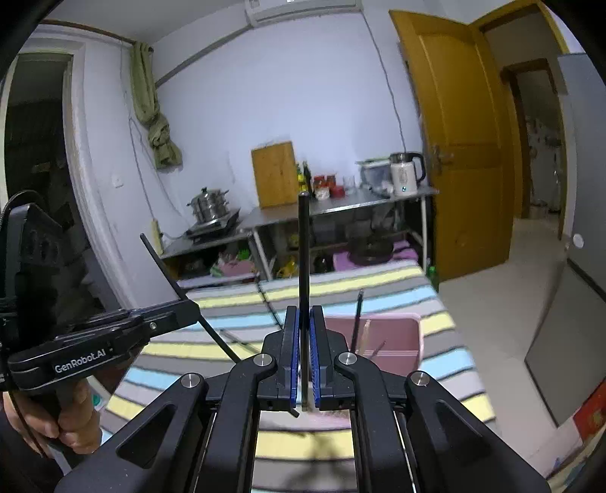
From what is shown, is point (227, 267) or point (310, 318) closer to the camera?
point (310, 318)

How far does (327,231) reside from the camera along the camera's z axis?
1605mm

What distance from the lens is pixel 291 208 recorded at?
1.457 meters

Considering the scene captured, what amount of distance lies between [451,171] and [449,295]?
0.827m

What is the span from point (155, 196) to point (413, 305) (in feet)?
5.541

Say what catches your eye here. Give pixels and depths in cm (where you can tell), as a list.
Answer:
- black chopstick (357, 318)
- pale wooden stick (365, 335): 27.8 cm

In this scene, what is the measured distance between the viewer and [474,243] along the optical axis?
135.9 cm

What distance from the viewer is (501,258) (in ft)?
4.620

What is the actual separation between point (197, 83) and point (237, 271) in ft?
4.847

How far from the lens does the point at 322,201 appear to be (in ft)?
4.743

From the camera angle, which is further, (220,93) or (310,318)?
(220,93)

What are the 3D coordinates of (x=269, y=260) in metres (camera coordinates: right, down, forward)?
(-0.201, 0.042, 1.489)

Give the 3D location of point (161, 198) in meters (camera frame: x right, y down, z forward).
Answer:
(-1.038, -0.416, 1.477)

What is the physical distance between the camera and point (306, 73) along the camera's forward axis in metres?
1.280

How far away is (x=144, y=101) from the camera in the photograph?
1.113m

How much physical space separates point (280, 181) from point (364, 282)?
117.2 cm

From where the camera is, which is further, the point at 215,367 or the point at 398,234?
the point at 398,234

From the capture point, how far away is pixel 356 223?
5.205ft
